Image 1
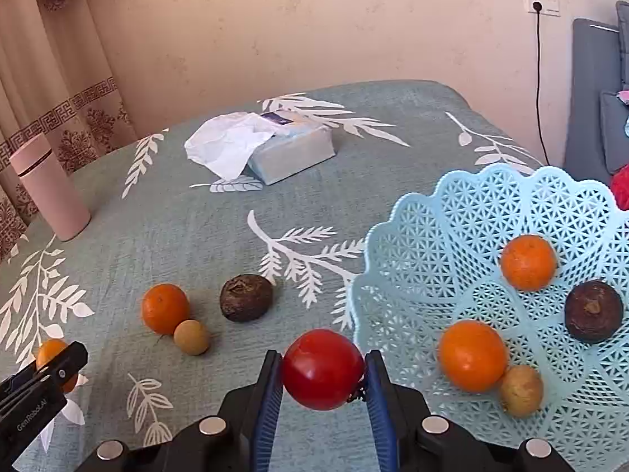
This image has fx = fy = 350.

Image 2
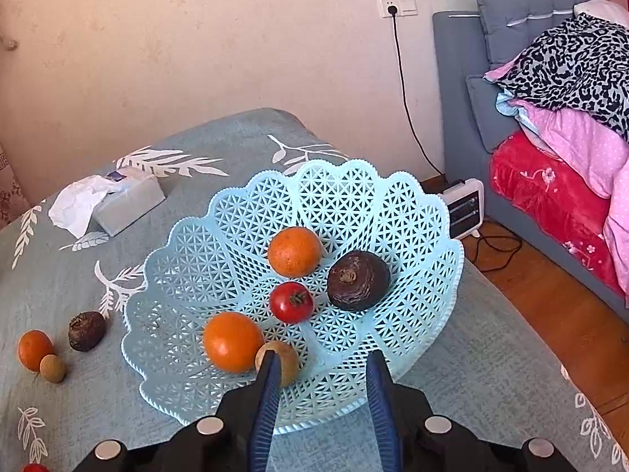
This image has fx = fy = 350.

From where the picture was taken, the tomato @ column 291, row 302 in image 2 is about 21.4 centimetres away.
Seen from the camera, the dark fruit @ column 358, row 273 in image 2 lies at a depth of 21.3 centimetres.
